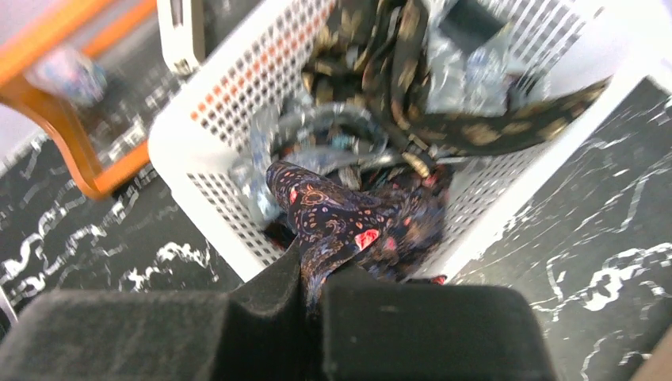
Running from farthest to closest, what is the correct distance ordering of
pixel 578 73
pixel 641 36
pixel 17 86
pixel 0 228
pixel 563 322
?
pixel 0 228, pixel 17 86, pixel 563 322, pixel 578 73, pixel 641 36

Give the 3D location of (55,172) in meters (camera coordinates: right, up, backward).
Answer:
(-0.366, 0.028, -0.441)

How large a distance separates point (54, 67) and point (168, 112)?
19.3 centimetres

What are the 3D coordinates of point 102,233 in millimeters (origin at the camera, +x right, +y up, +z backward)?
(-285, -48, -415)

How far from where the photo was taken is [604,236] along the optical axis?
1.039 feet

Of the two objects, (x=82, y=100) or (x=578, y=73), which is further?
(x=82, y=100)

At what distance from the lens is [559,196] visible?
329mm

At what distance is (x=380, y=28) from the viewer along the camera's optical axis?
313 mm

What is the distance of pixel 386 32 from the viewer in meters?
0.314

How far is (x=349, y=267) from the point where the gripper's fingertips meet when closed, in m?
0.054

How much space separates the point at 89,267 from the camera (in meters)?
0.411

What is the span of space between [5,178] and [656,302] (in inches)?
29.60

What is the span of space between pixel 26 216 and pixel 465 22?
0.574 meters

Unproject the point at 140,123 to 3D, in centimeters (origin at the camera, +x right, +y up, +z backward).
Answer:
(-24.5, 8.8, -42.6)

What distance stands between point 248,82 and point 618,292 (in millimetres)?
392

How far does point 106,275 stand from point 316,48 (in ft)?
1.167

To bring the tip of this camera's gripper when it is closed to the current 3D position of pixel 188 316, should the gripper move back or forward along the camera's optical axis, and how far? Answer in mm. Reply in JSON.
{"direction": "back", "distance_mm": 118}

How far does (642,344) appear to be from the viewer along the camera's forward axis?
0.979 ft

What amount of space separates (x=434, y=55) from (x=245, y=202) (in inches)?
9.09

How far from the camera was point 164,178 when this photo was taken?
0.288 m

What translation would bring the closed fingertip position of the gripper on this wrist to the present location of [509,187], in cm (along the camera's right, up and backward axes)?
(13.1, 2.2, -9.5)

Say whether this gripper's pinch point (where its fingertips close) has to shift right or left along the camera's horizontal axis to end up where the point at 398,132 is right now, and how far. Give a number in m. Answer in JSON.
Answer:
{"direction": "right", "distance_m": 0.059}

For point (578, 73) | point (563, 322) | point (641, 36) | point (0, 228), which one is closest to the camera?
point (641, 36)

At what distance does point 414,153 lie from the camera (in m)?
0.278

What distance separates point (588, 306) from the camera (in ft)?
1.018

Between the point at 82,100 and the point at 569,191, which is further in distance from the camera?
the point at 82,100

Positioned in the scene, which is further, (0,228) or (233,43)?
(0,228)
